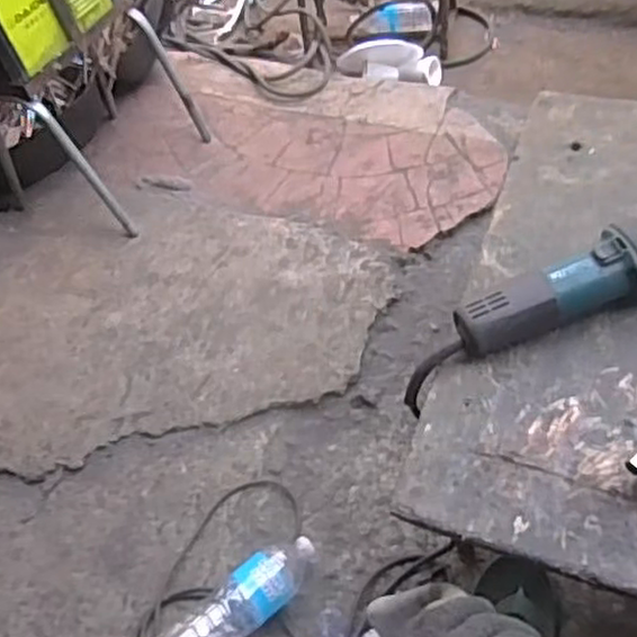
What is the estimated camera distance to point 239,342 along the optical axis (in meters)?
1.371

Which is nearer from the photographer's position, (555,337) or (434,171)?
(555,337)

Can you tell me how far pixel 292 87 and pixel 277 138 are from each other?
0.172m

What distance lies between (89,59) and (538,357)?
4.231 feet

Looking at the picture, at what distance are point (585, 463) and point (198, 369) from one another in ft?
2.518

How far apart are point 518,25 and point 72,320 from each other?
4.490 feet

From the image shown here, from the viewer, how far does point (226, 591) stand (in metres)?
1.065

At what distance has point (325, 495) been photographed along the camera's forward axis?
3.975ft

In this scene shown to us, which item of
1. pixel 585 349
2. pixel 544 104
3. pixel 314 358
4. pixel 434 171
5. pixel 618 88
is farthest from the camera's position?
pixel 618 88

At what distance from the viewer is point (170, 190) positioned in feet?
5.373

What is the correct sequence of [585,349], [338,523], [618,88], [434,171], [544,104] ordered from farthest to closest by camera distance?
[618,88], [434,171], [338,523], [544,104], [585,349]

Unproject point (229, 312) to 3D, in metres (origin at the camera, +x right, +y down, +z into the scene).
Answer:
(-0.165, -0.012, 1.416)

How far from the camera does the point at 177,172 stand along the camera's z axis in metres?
1.671

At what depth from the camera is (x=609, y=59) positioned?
1879 mm

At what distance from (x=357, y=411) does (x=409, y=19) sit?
4.008ft

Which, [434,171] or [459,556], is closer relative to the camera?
[459,556]

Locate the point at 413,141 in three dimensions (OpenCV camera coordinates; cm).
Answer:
(20.2, -37.8, 161.5)

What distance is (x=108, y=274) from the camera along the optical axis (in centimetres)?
152.7

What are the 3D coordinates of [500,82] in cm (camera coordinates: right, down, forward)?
(47.1, -61.1, 195.8)

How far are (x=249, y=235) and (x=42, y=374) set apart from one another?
0.467 m

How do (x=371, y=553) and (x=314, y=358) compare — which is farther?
(x=314, y=358)

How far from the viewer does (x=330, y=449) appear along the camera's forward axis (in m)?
1.252

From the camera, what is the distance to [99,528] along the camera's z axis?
1.238 metres
